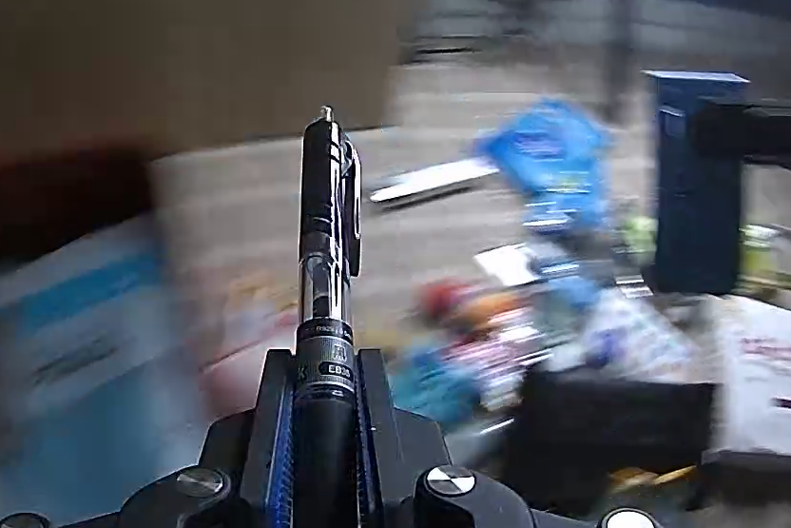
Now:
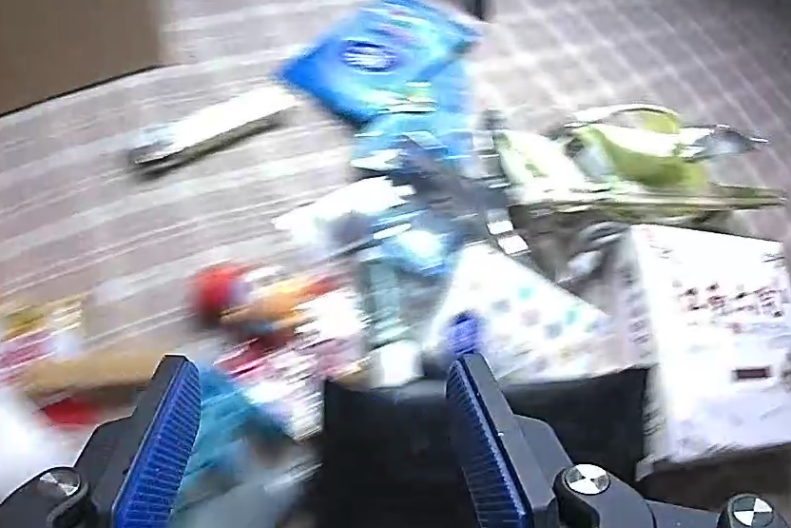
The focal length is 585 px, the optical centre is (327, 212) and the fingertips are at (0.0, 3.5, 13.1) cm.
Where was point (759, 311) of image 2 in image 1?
out of view
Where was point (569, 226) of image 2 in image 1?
[669, 287]
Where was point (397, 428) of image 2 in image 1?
[563, 400]
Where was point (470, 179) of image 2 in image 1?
[606, 245]
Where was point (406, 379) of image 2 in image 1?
[569, 367]
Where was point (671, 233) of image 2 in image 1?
[738, 300]
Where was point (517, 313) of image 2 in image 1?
[634, 338]
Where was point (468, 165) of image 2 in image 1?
[605, 235]
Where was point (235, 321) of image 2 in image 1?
[451, 321]
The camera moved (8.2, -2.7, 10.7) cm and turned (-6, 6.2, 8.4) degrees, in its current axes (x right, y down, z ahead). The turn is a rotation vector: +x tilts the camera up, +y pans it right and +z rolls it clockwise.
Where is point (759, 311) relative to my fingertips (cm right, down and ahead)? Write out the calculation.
In image 1: out of view, so can't triangulate
Depth ≈ 24.7 cm
Right of the camera ≈ 23.1 cm
Down from the camera ≈ 5.3 cm
Offset = (right, down, depth) − fingertips = (23.1, 5.3, 24.7) − (0.0, 3.5, 13.1) = (23.1, 1.8, 11.6) cm
Would the fingertips close on that exact spot? no
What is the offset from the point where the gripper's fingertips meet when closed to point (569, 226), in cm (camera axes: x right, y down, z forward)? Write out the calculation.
In image 1: (669, 287)
Lens distortion: significant, but it mostly cancels in the depth
Without the rotation = (669, 287) rotated by (6, -6.2, -8.4) degrees = (590, 180)
Parallax in y = 180 − 226 = -46 px
Pixels from centre = 180 − 212 = -32 px
Depth = (focal length × move down − pixels from centre × move ahead) ÷ parallax = (585 × (-2.7) − (-32) × 10.7) ÷ (-46) = (-1579.5 − (-342.4)) ÷ (-46) = -1237.1 ÷ (-46) = 26.9 cm
Right of the camera ≈ 11.9 cm
Down from the camera ≈ 0.7 cm
Offset = (right, down, depth) − fingertips = (11.9, 0.7, 26.9) − (0.0, 3.5, 13.1) = (11.9, -2.8, 13.8) cm
Would the fingertips close on that exact spot? no
